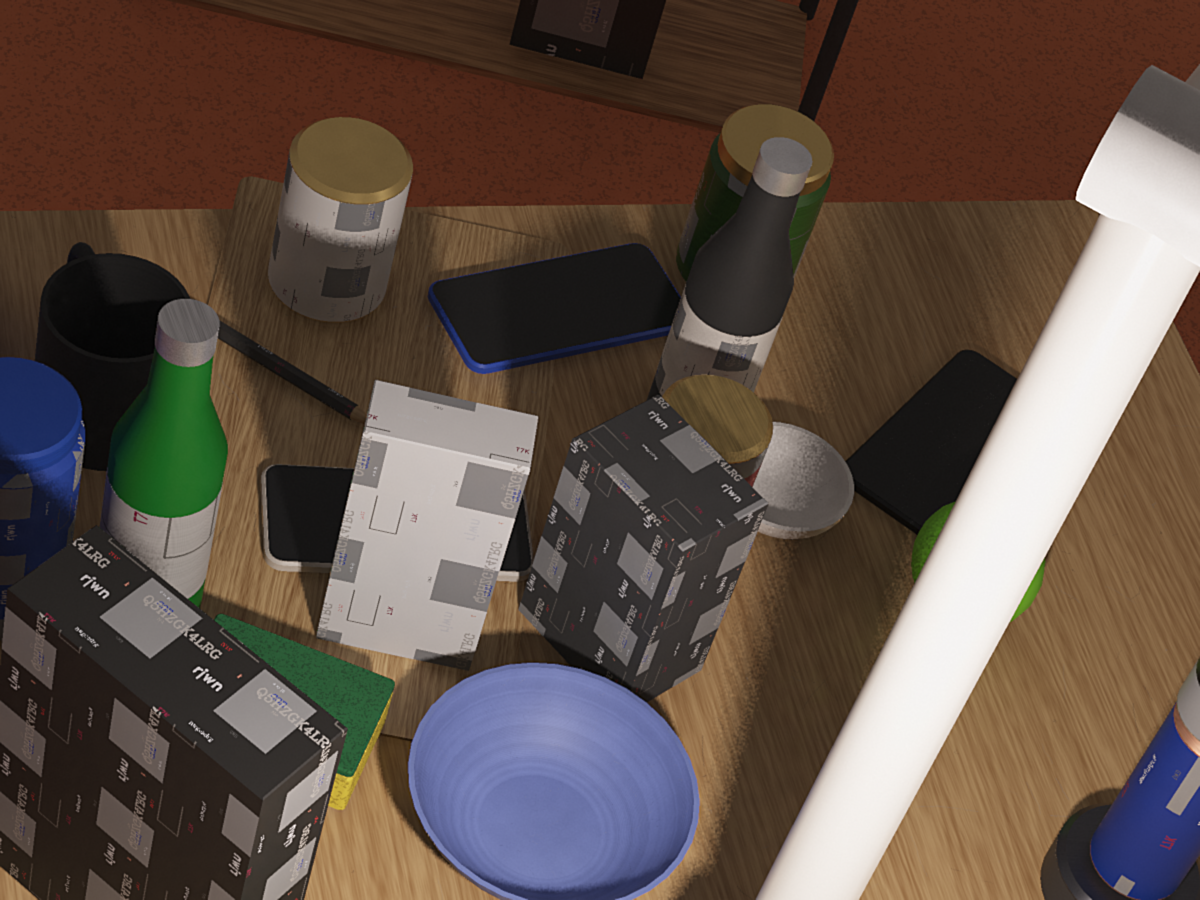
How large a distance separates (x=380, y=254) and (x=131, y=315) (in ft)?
0.52

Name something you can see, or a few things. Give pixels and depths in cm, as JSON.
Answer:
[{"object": "can", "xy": [339, 219], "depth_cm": 162.1}]

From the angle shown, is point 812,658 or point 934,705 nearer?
point 934,705

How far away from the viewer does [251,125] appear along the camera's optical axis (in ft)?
9.76

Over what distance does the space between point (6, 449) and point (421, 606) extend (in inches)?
9.85

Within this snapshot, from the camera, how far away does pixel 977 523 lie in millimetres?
1099

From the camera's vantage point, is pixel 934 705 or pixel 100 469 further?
pixel 100 469

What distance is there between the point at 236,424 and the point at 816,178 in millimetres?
390

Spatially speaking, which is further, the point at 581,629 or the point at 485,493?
the point at 581,629

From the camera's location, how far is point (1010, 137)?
324.5 centimetres

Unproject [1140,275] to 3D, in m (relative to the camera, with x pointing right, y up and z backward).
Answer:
(0.198, 0.064, -1.008)

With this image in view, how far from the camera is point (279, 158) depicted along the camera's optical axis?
9.677ft

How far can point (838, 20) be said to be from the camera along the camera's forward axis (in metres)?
2.99

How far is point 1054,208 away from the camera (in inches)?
75.53

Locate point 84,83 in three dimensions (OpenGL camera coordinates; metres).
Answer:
(-0.556, 0.395, -2.961)

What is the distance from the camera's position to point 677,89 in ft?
10.35

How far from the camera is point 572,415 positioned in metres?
1.69

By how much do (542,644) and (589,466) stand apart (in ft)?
0.48
